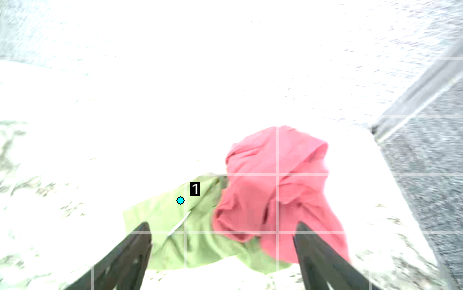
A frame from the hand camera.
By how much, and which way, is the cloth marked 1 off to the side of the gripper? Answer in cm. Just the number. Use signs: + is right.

-6.8

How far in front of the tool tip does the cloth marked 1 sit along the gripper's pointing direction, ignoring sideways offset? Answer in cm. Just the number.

12.7

